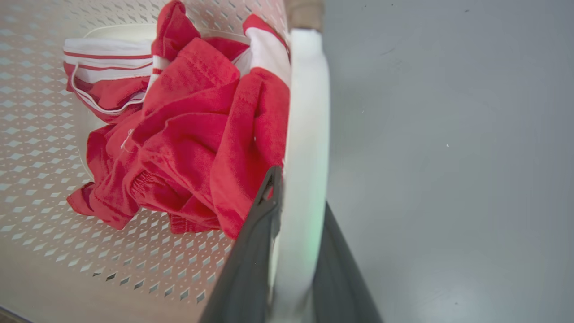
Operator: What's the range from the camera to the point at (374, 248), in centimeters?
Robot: 32.2 cm
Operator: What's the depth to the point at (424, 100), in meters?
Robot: 0.261 m
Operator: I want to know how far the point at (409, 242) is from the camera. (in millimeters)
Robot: 308 mm
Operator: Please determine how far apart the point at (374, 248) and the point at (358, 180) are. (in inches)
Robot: 4.3 in
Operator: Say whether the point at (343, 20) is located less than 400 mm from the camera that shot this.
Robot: Yes
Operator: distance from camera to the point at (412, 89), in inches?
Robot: 10.3 in
